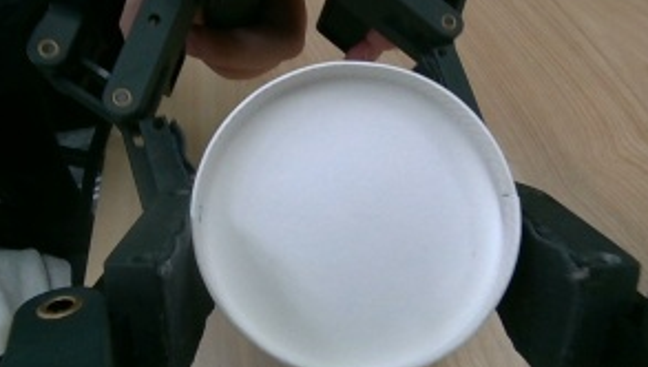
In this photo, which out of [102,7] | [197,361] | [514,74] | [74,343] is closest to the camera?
[74,343]

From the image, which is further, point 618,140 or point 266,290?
point 618,140

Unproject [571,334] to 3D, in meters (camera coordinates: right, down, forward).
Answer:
(0.037, 0.023, 0.072)

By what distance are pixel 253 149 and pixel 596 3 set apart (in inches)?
12.94

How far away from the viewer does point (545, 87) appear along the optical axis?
0.29m

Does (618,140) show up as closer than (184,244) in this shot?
No

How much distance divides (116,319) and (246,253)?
0.02 m

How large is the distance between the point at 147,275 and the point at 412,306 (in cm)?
4.1

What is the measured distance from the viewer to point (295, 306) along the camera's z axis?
7.8cm

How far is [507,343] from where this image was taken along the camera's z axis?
0.656ft

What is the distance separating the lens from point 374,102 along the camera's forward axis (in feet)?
0.27

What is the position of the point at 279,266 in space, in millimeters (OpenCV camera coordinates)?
(-7, 14, 80)

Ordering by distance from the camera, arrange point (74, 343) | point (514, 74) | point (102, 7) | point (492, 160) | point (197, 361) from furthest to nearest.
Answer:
point (514, 74)
point (197, 361)
point (102, 7)
point (492, 160)
point (74, 343)

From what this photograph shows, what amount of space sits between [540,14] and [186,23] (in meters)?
0.28

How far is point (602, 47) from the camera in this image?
29.5cm

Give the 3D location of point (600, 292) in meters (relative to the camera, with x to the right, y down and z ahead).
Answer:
(0.040, 0.016, 0.070)

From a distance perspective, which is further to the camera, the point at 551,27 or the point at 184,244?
the point at 551,27

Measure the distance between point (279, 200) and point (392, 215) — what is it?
1.9cm

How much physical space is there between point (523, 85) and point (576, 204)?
0.09 m

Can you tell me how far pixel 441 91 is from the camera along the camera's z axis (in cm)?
8.2

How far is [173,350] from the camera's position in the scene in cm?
7.1

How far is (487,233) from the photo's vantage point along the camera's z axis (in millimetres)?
80

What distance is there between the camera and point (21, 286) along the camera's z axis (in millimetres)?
317
